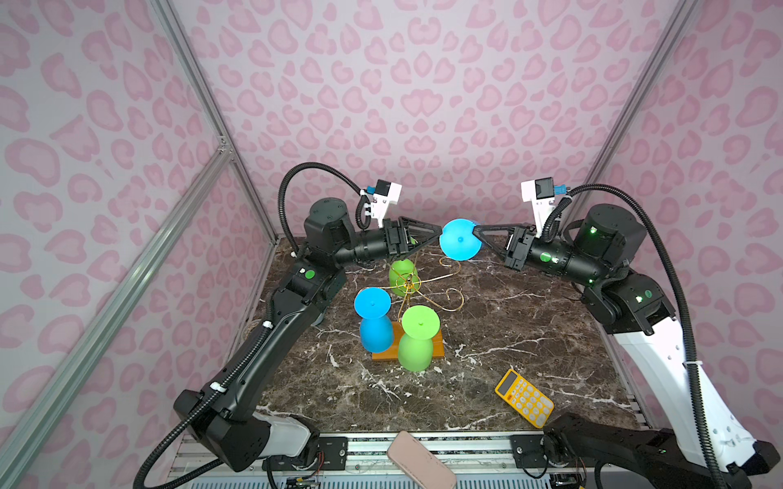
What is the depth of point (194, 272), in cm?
83.5
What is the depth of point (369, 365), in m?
0.897
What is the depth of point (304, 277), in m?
0.477
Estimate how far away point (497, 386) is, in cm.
84.0
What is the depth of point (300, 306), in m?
0.453
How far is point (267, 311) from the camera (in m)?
0.445
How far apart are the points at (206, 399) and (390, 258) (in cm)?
32.2
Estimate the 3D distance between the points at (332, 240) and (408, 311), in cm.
23.1
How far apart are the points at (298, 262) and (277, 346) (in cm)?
13.5
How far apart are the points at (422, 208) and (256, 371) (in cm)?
86.7
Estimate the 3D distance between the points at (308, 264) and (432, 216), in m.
0.766
